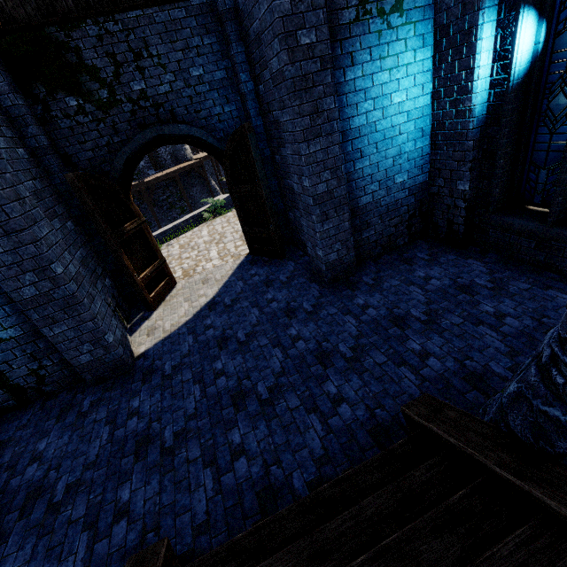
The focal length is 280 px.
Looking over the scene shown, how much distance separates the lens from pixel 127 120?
6.58 metres

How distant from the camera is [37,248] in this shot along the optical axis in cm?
424

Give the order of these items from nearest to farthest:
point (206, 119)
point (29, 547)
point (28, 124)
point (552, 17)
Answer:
point (29, 547) → point (552, 17) → point (28, 124) → point (206, 119)

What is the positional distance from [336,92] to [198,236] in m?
8.47

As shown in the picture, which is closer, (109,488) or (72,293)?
(109,488)

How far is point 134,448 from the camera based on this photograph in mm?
4129

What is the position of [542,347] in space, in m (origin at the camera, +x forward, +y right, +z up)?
(2.09, 1.91, -0.47)

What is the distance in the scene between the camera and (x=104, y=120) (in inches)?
254

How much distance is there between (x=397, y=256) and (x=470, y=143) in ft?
8.56

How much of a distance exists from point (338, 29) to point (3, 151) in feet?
19.8

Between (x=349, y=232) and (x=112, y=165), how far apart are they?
18.7 ft

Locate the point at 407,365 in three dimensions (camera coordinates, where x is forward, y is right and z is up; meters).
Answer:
(4.20, 1.85, -1.21)

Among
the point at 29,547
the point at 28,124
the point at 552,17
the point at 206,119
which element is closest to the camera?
the point at 29,547

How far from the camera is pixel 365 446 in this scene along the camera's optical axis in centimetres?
340

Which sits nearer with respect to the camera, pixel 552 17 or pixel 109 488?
pixel 109 488

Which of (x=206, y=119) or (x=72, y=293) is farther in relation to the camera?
(x=206, y=119)

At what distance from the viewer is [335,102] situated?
192 inches

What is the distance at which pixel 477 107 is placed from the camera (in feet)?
16.4

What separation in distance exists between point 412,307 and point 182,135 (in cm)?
652

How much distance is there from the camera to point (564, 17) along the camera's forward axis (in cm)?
399

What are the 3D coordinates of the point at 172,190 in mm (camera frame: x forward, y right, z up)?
(28000, -10981, 9231)

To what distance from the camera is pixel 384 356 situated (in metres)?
4.44

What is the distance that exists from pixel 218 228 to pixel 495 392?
435 inches
